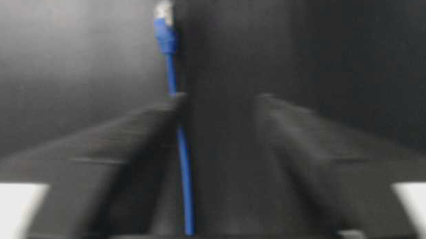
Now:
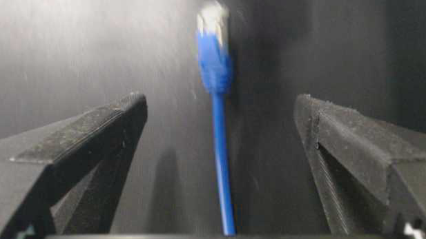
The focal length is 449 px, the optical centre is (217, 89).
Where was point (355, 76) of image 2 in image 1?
[254, 40]
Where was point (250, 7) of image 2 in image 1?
[187, 1]
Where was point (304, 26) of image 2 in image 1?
[222, 11]
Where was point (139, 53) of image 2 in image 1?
[119, 35]
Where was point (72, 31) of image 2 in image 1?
[75, 24]
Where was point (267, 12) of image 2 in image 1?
[198, 4]
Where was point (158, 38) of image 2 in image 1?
[130, 25]
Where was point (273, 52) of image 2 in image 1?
[203, 29]
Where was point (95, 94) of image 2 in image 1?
[93, 62]
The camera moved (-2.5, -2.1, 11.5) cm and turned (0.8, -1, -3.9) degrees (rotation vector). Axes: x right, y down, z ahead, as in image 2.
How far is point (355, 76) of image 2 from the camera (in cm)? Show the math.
Same point in image 1: (254, 40)
Lens distortion: small
With the camera's turn undone = (254, 40) rotated by (-0.8, 1, 3.9) degrees = (265, 49)
Shift in x = 265 - 355 = -90 px
Pixels from centre = 265 - 217 = 48 px
Depth = (focal length * move right - pixels from centre * move ahead) / shift = (449 * (-2.5) - 48 * 11.5) / (-90) = (-1122.5 - 552) / (-90) = -1674.5 / (-90) = 18.6 cm
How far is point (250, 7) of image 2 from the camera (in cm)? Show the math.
Same point in image 1: (187, 1)
Lens distortion: small
With the camera's turn undone = (187, 1) rotated by (-0.8, 1, 3.9) degrees = (201, 6)
Shift in x = 201 - 250 = -49 px
Pixels from centre = 201 - 217 = -16 px
Depth = (focal length * move right - pixels from centre * move ahead) / shift = (449 * (-2.5) - (-16) * 11.5) / (-49) = (-1122.5 - (-184)) / (-49) = -938.5 / (-49) = 19.2 cm
